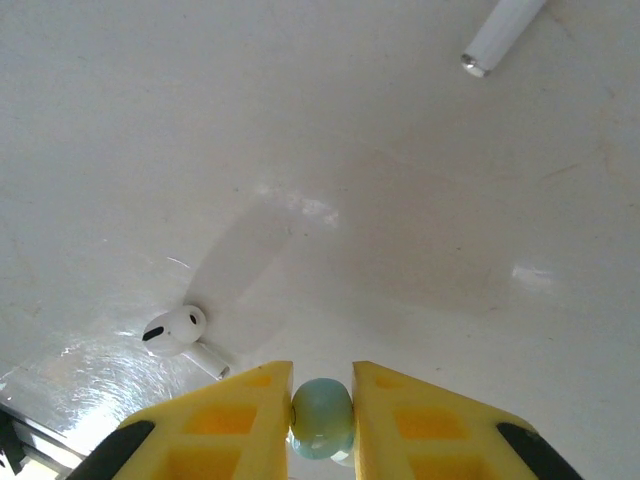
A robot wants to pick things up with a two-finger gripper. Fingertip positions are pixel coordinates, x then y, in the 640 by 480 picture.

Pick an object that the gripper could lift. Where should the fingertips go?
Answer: [[129, 263], [231, 381]]

